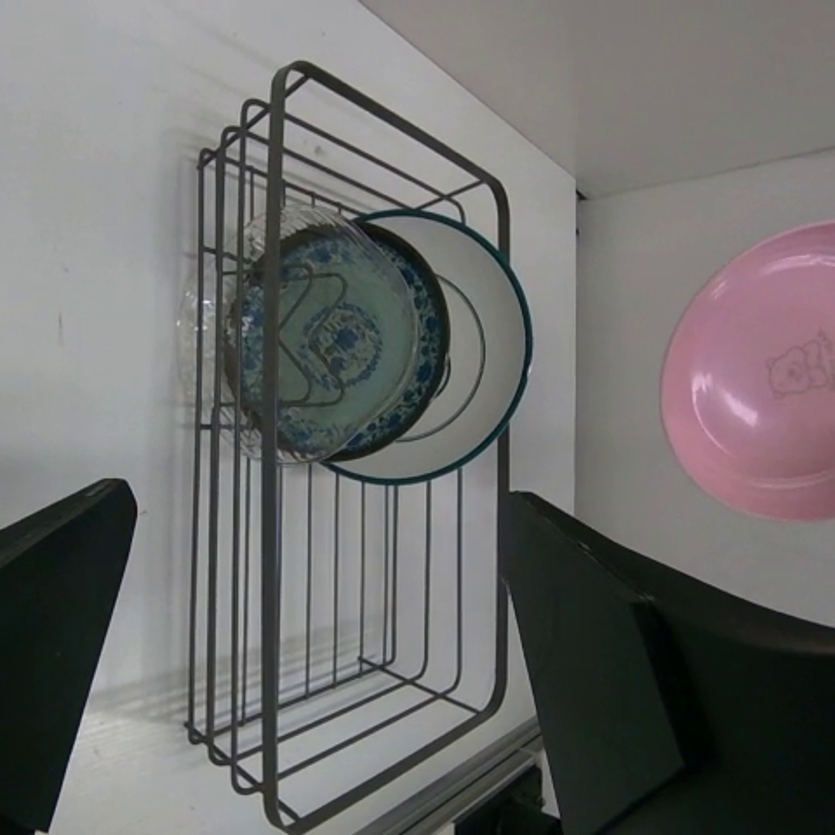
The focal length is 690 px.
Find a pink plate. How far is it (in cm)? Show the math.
Pixel: (780, 374)
Edges: (779, 235), (779, 517)
Size in pixels = 517 - 235 = 282 px
True size ≈ 18.4 cm
Distance = focal length * true size / size in pixels = 690 * 18.4 / 282 = 45.0 cm
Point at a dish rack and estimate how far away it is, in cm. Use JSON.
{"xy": [350, 601], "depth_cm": 55.4}
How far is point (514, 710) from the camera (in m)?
0.785
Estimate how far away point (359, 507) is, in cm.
56.4
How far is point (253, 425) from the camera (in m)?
0.445
